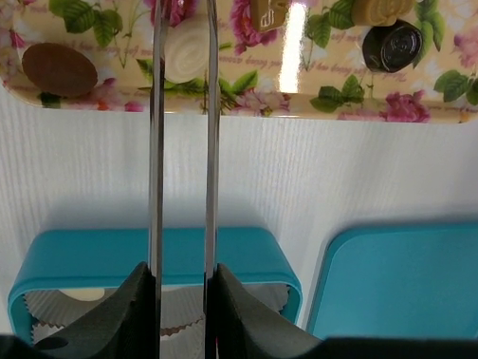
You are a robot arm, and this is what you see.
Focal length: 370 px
Query: If you subtract the horizontal image position of the tan candy @ column 371, row 11 from that of the dark brown candy @ column 57, row 68, measured from the left edge, is the result positive?
Result: no
Query: If I'm looking into the lens and want the tan candy @ column 371, row 11 moved next to the dark brown candy @ column 57, row 68, do I move it to my right or left?
Result: right
